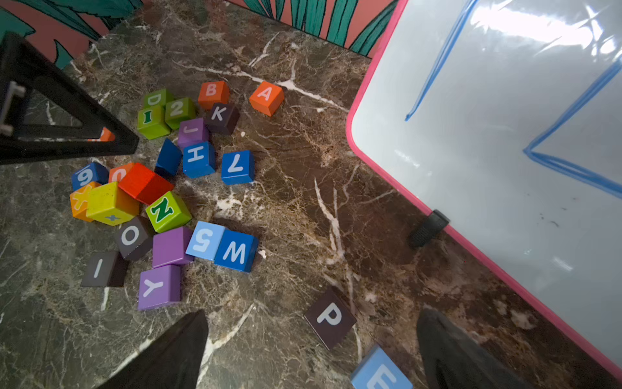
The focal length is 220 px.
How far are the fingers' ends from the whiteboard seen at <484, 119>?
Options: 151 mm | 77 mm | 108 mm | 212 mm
151 mm
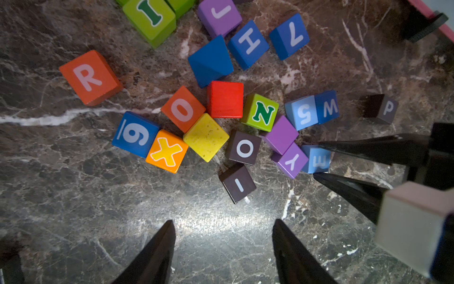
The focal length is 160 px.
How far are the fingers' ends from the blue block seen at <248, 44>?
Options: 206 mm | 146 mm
146 mm
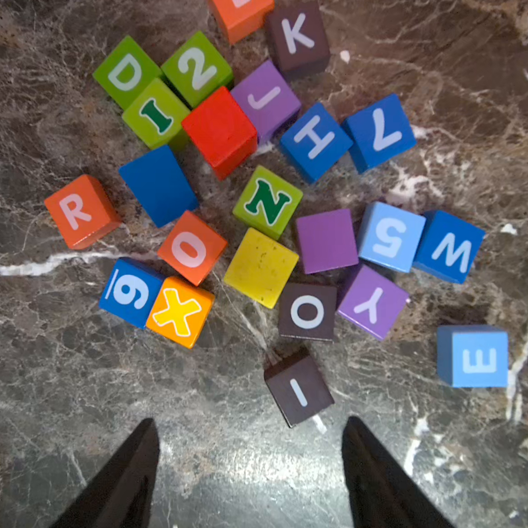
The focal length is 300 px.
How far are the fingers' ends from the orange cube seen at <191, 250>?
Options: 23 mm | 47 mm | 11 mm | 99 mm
99 mm
